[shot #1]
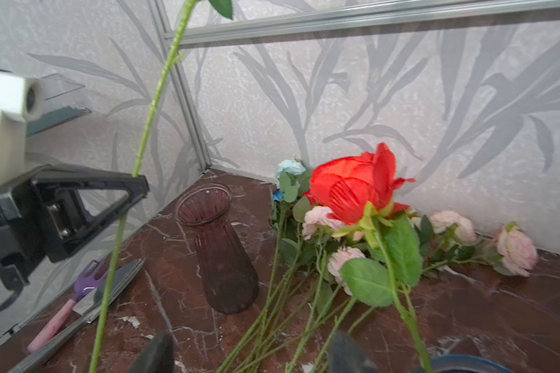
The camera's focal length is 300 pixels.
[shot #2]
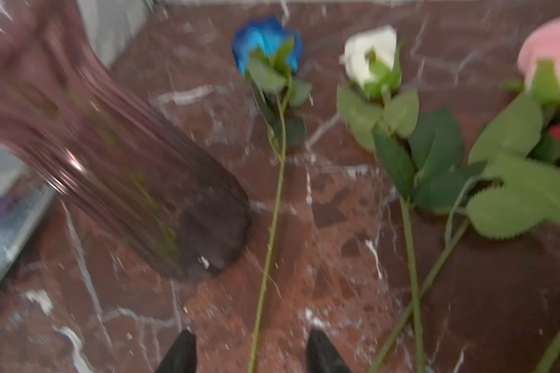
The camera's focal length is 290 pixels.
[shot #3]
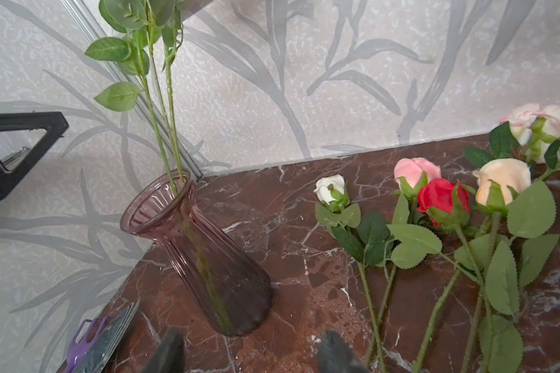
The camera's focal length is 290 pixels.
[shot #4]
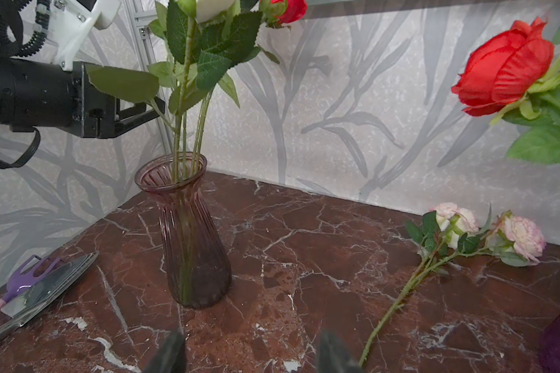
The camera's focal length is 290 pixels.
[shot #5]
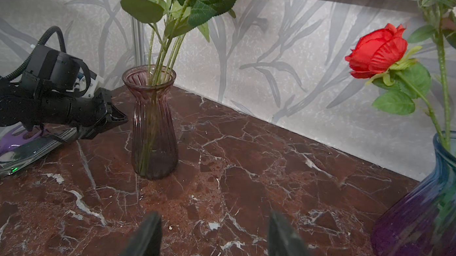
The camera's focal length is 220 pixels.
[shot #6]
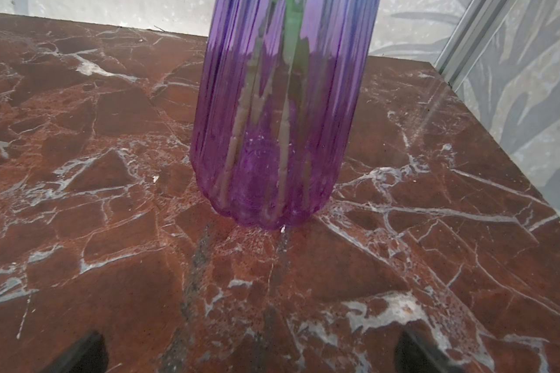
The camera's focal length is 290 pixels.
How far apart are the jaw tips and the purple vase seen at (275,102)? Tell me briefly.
About 103 millimeters straight-line.

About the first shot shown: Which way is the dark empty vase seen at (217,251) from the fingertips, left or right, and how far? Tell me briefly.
Roughly 45 millimeters left.

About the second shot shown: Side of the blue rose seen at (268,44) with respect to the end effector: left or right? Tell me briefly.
I'm going with right.

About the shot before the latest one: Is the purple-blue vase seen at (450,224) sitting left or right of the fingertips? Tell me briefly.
Right, that's it.

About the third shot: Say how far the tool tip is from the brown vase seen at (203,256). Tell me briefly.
Distance is 270 millimeters.

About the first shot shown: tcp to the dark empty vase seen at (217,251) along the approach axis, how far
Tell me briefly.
About 312 millimeters, forward only.

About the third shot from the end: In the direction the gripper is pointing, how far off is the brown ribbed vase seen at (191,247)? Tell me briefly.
That'd be 273 millimeters.

